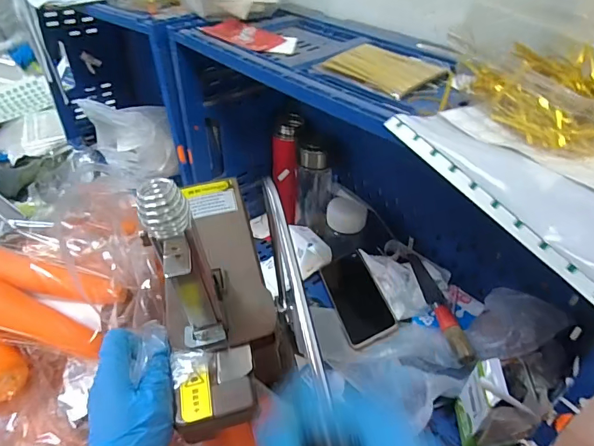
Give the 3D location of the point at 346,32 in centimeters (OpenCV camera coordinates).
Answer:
(6.8, -25.8, 57.3)

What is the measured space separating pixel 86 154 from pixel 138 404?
86.1cm

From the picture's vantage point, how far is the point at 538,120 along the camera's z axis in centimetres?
33.5

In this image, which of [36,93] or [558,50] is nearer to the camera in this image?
[558,50]

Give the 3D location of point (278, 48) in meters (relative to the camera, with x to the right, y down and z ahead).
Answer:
(-0.023, -0.224, 0.545)

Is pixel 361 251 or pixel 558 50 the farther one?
pixel 361 251

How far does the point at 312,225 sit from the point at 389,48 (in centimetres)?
34.4

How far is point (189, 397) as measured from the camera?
32.4 centimetres

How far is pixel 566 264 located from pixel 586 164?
9.8cm

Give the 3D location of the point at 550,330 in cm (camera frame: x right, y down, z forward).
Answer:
(35.1, 14.9, 57.8)

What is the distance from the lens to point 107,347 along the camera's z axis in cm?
33.2

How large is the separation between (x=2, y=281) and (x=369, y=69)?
0.460 m

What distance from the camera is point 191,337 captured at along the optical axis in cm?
35.2

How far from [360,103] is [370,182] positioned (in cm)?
34.0

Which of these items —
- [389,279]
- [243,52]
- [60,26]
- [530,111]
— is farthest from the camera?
[60,26]

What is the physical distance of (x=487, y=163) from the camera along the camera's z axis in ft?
1.008

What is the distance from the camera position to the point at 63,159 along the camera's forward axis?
1040 millimetres

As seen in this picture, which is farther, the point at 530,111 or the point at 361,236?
the point at 361,236

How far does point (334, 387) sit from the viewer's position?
60.2cm

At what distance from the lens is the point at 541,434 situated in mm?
379

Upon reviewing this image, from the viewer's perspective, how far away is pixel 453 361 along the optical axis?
1.811 ft

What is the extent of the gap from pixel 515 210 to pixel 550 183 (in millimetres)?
29

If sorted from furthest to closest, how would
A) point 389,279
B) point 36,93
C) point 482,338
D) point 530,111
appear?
1. point 36,93
2. point 389,279
3. point 482,338
4. point 530,111
